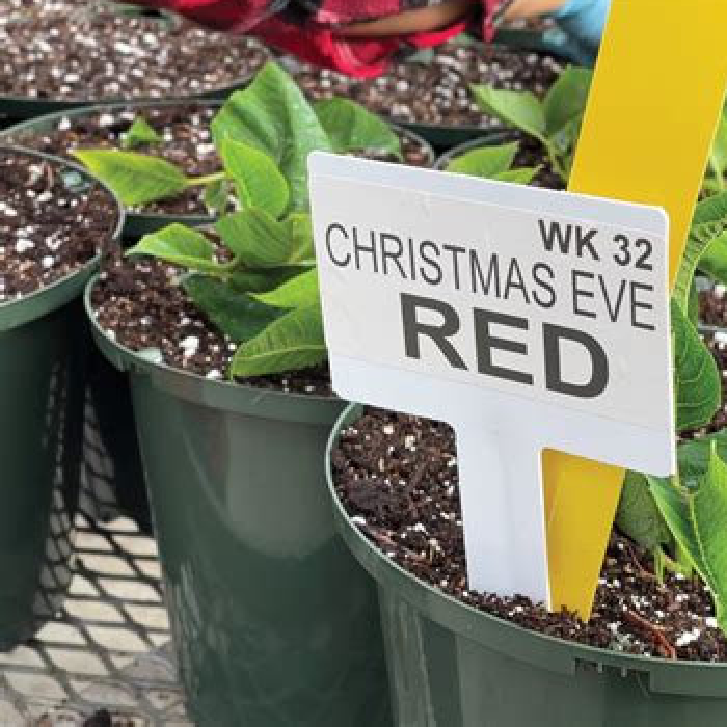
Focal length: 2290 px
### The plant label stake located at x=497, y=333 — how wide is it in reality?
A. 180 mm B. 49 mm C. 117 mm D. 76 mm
C

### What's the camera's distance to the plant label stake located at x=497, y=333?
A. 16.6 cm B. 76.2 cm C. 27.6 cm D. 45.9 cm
B

